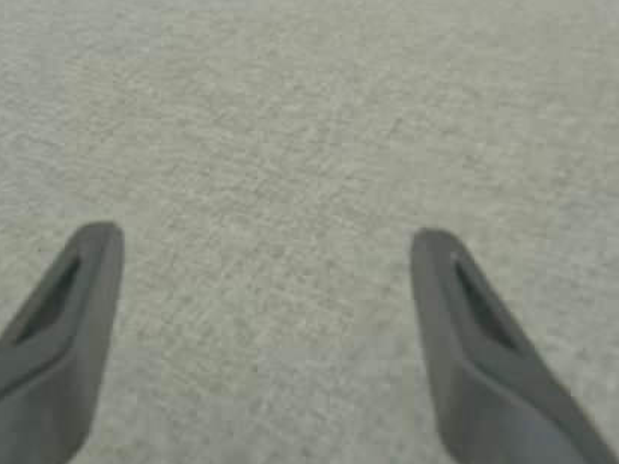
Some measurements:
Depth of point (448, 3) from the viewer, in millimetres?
227
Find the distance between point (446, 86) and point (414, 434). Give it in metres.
0.101
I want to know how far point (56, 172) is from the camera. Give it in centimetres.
17.9
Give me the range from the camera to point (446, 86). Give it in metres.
0.187
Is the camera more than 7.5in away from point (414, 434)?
No
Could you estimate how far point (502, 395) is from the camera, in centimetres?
8.0
